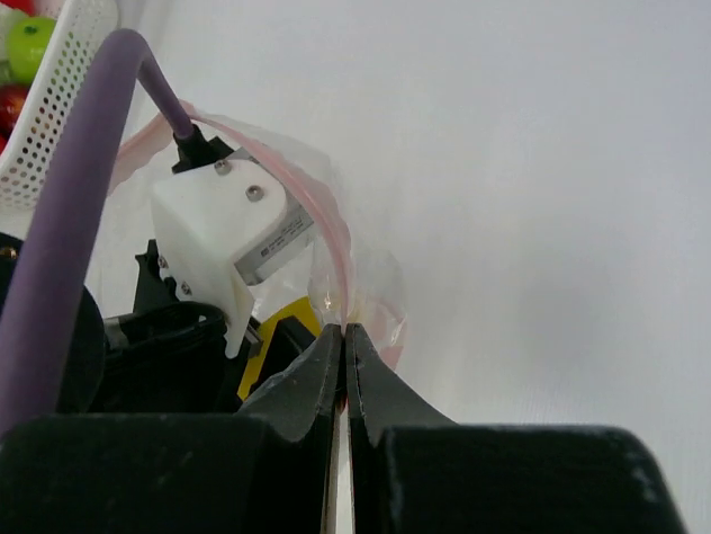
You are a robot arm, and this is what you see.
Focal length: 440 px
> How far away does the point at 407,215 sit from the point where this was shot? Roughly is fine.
42 cm
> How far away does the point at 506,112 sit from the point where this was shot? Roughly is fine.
43 cm
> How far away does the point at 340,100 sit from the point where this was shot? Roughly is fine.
47 cm
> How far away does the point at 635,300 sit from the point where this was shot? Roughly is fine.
36 cm
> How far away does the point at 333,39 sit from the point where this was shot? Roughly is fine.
49 cm
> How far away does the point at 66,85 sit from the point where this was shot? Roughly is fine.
48 cm
